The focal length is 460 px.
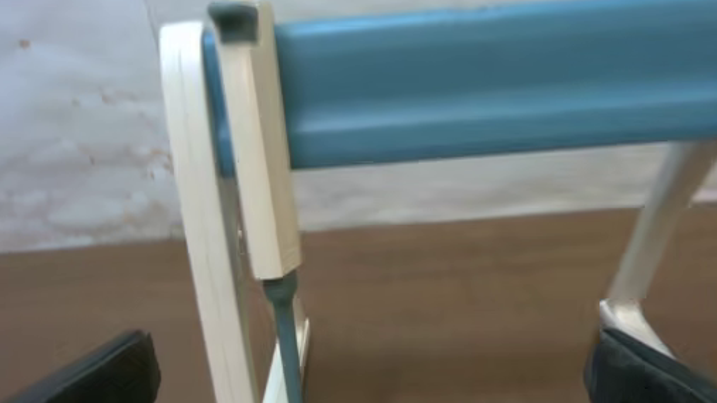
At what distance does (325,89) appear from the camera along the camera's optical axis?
22.6 cm

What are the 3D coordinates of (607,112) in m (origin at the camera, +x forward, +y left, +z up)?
(0.218, -0.120, 0.043)

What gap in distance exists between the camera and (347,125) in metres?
0.231

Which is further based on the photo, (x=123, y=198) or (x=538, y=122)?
(x=123, y=198)

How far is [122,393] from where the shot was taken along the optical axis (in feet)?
0.277

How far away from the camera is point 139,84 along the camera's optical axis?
52.4cm

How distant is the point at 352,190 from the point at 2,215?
45.1 centimetres

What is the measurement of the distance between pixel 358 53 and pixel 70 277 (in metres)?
0.500

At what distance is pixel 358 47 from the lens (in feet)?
0.706

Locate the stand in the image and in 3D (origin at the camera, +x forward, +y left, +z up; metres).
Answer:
(516, 71), at (0.213, -0.074, 0.061)

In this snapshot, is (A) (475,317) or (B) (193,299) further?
(B) (193,299)

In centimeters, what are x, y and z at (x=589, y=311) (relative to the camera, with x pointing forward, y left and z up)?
(41.3, -20.8, -10.0)

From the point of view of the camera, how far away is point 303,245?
0.561 m

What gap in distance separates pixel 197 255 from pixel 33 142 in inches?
17.70

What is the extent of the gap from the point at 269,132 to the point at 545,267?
1.196ft

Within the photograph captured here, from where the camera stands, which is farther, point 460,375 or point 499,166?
point 499,166

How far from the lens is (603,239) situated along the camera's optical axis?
1.663ft

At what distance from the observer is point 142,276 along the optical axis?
537 millimetres

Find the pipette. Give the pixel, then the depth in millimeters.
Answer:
(260, 161), 208 millimeters
